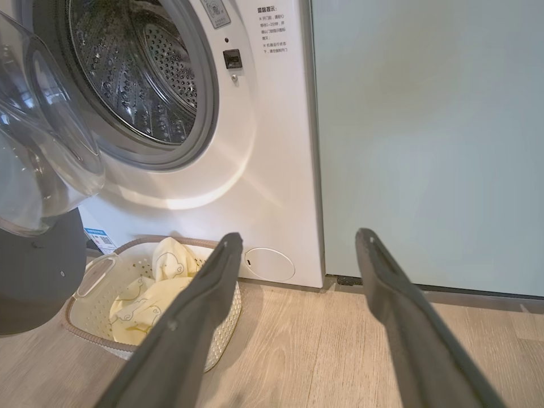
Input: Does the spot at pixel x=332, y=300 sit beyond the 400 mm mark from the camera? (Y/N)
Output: Y
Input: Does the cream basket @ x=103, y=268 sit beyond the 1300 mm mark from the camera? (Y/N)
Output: N
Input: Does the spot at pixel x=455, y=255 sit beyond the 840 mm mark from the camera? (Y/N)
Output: N
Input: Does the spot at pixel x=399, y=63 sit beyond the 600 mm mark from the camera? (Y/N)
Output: N
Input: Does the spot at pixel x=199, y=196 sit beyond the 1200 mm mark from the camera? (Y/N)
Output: N
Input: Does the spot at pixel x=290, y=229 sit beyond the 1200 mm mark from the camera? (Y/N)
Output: N
